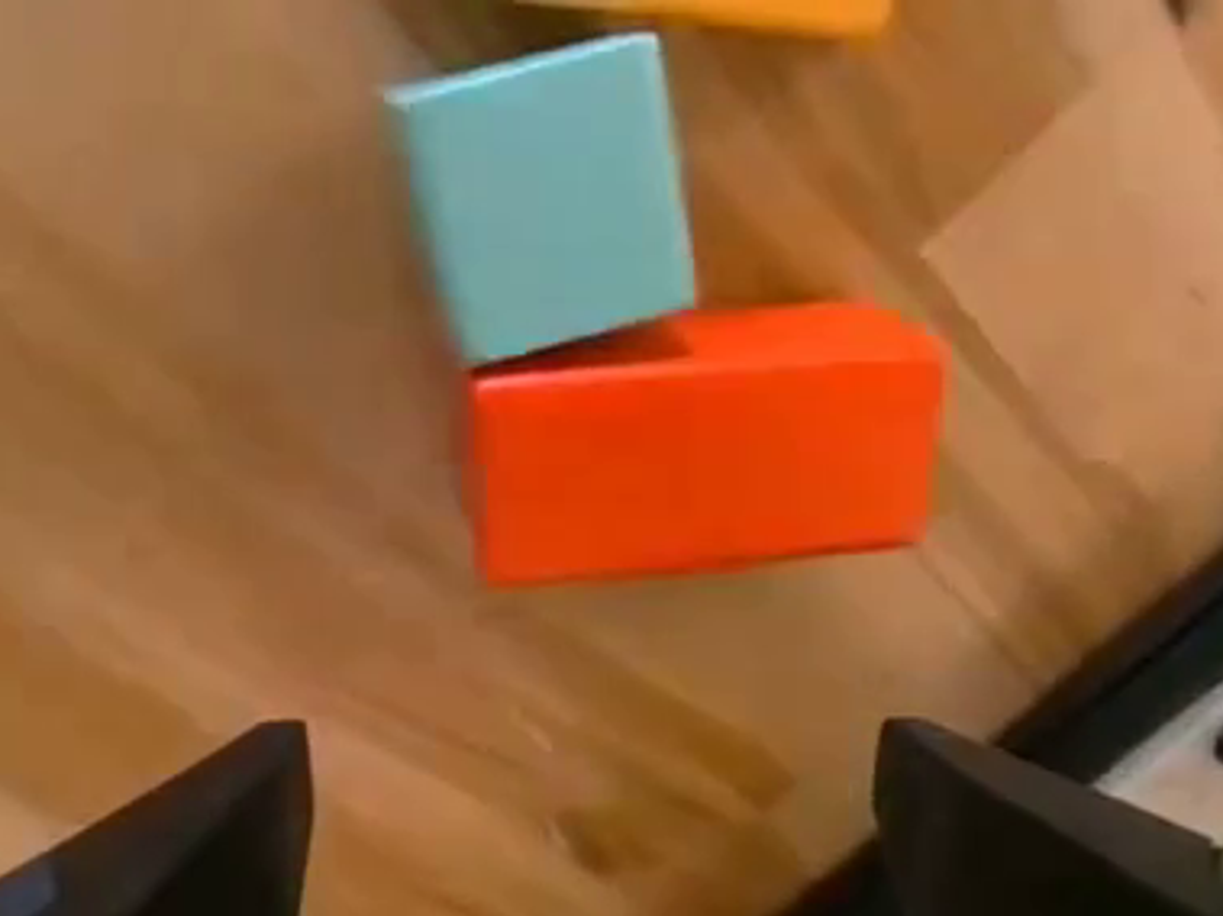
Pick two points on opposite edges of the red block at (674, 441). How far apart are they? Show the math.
Physical span ≈ 6.3 cm
Endpoints: (472, 457), (938, 422)
Span in pixels = sqrt((938 - 472)^2 + (457 - 422)^2) = 467 px
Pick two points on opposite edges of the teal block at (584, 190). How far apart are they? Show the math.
Physical span ≈ 3.0 cm
Endpoints: (421, 229), (676, 169)
Span in pixels = sqrt((676 - 421)^2 + (229 - 169)^2) = 262 px
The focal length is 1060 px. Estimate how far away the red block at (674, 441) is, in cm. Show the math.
Distance = focal length * physical span / span in pixels = 1060 * 6.3 / 467 = 14.3 cm
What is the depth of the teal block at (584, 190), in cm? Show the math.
Distance = focal length * physical span / span in pixels = 1060 * 3.0 / 262 = 12.1 cm
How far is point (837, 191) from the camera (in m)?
0.155
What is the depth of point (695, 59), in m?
0.143
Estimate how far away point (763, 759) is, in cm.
20.1
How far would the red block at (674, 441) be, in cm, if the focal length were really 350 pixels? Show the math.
Distance = focal length * physical span / span in pixels = 350 * 6.3 / 467 = 4.7 cm
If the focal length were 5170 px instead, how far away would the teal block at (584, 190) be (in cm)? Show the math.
Distance = focal length * physical span / span in pixels = 5170 * 3.0 / 262 = 59.2 cm
